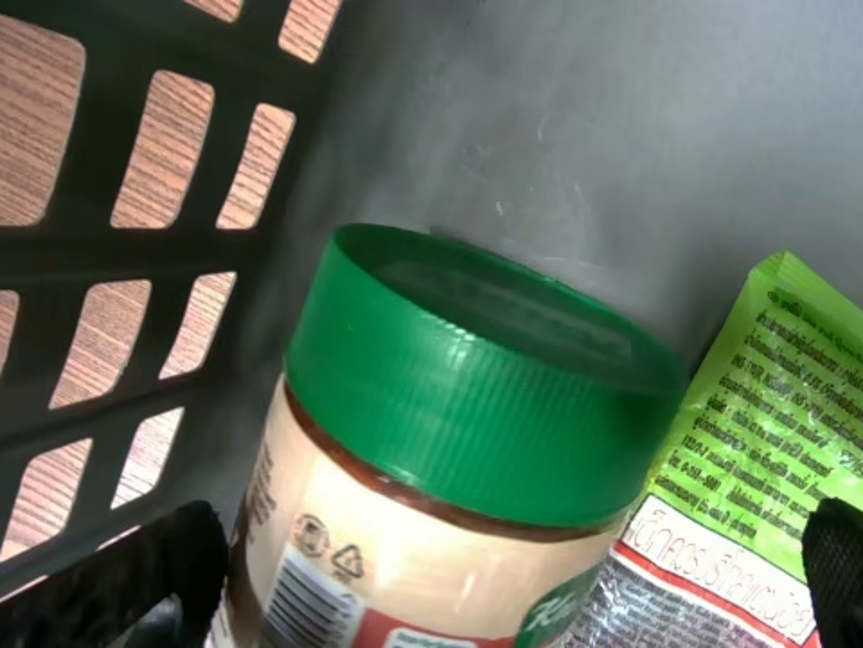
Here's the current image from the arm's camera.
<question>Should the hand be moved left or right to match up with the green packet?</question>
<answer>right</answer>
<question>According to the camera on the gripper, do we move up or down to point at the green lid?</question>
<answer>up</answer>
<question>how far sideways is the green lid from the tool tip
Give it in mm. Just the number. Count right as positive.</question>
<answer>-5</answer>
